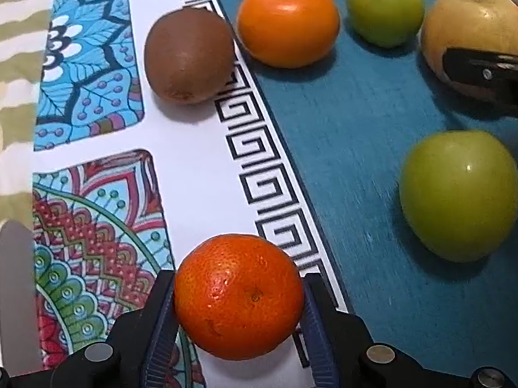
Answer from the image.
Q1. Before I pick it up, is the kiwi wider than 0.021 m?
(A) No (B) Yes
A1. (B)

Q2. Before I pick it up, is the mandarin wider than 0.052 m?
(A) No (B) Yes
A2. (A)

Q3. Okay, the mandarin versus the tablecloth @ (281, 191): which one's closer to the camera?
(A) the tablecloth (B) the mandarin
A3. (B)

Q4. how far between the mandarin @ (239, 295) and the tablecloth
(A) 0.047 m (B) 0.083 m (C) 0.027 m
A4. (B)

Q5. closer one? the larger green apple @ (461, 194) / the small green apple @ (385, 6)
(A) the larger green apple (B) the small green apple
A5. (A)

Q6. How far does the yellow pear lie from the point of view of this shot?
(A) 0.073 m (B) 0.015 m (C) 0.158 m (D) 0.033 m
A6. (C)

